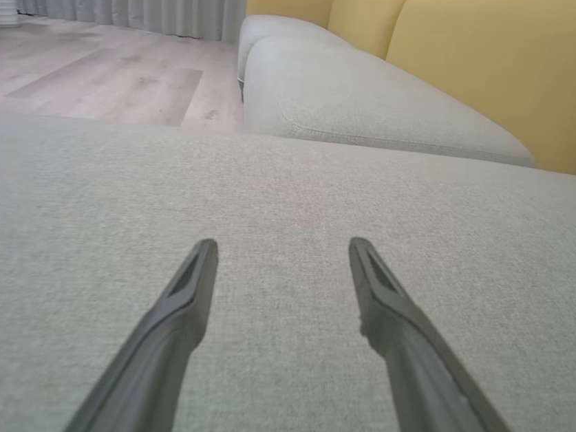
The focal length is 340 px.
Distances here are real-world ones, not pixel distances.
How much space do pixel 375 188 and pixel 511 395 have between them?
185mm

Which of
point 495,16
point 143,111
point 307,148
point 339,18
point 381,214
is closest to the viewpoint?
point 381,214

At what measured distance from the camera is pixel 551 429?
0.150 m

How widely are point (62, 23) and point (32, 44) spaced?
1053 mm

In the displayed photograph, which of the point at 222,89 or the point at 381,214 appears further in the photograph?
the point at 222,89

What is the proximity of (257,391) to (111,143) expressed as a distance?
0.268m

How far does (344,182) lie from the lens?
30.4 cm

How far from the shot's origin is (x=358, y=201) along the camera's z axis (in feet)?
0.915

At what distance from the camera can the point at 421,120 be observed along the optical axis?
25.88 inches

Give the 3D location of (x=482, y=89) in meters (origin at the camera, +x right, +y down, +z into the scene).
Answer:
(0.531, -0.345, 0.928)

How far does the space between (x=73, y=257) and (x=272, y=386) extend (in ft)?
0.425

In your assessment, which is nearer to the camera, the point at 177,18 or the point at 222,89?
the point at 222,89

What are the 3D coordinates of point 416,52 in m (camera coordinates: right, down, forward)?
(0.492, -0.632, 1.315)

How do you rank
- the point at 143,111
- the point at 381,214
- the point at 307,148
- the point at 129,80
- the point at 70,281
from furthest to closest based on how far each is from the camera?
the point at 129,80 > the point at 143,111 > the point at 307,148 > the point at 381,214 > the point at 70,281

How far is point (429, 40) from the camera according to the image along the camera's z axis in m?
1.227

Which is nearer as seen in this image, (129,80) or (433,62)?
(433,62)

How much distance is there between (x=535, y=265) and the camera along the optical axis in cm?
24.6

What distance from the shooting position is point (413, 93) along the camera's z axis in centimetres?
82.0

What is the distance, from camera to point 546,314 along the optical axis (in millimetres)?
208

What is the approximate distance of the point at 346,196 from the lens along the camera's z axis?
0.931 feet

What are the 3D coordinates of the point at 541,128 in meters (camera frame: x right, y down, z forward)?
(0.554, -0.191, 0.738)

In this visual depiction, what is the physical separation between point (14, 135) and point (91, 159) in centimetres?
9.4

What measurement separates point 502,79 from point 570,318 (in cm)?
85.7
